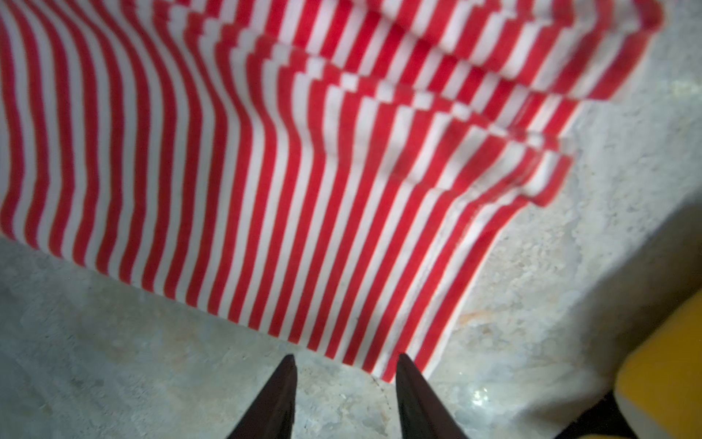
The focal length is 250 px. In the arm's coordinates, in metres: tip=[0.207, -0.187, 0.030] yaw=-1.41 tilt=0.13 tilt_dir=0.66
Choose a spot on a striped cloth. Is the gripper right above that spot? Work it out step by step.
Striped cloth: at (286, 162)
Spot straight below the gripper: (347, 325)
Gap right in the image ~ -0.023 m
Gap up in the image ~ 0.069 m
Image right, in the arm's axes = (cos(yaw), sin(yaw)) = (cos(-1.41), sin(-1.41)) = (0.160, -0.987)
Image up, in the arm's axes = (-sin(yaw), cos(yaw)) = (0.987, 0.160)
Move = gap right * image right + gap up * image up = -0.023 * (0.160, -0.987) + 0.069 * (0.987, 0.160) = (0.064, 0.034) m
New position = tip + move = (0.207, -0.187) + (0.064, 0.034) = (0.271, -0.153) m
Length of the move = sqrt(0.064**2 + 0.034**2) = 0.072 m
Lined up (within 0.02 m)? 0.072 >= 0.02, so no
